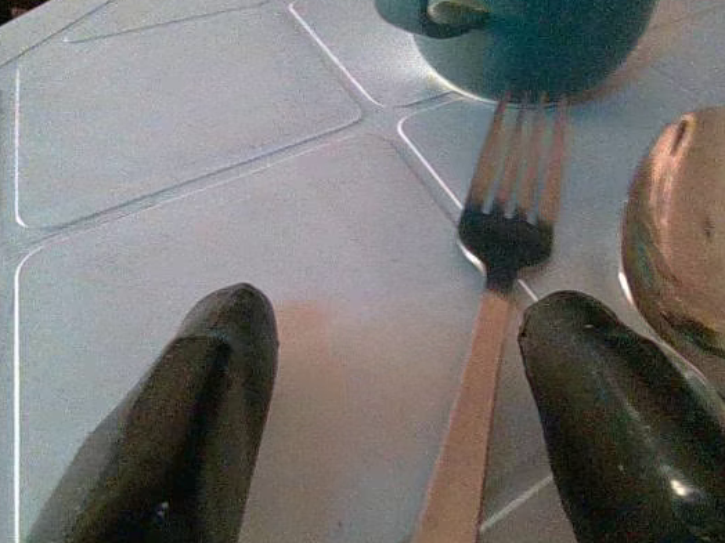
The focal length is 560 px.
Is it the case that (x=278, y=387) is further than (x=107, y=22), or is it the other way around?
(x=107, y=22)

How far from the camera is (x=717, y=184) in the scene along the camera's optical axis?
117 mm

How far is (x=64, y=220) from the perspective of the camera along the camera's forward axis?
0.455ft

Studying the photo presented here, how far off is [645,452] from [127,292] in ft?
0.338

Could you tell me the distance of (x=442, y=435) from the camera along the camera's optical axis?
0.098m

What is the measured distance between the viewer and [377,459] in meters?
0.095

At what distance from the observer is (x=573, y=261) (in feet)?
0.419

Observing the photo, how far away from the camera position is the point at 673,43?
0.206 meters

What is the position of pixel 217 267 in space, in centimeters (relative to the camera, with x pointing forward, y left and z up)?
(12.6, 3.3, 0.1)

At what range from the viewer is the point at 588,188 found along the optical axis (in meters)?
0.145

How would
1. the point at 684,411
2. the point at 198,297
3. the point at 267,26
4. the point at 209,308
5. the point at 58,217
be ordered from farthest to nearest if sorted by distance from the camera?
the point at 267,26 → the point at 58,217 → the point at 198,297 → the point at 209,308 → the point at 684,411

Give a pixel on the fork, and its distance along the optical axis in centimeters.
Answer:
(472, 399), 10.2 centimeters

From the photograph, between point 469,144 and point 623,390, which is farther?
point 469,144

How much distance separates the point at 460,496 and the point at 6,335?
9.5 cm

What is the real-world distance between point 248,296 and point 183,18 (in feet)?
0.585

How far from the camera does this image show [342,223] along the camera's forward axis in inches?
5.36

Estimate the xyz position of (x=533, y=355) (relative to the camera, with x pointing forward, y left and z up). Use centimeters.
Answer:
(9.5, -2.9, -1.5)

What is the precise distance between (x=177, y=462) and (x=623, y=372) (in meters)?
0.054
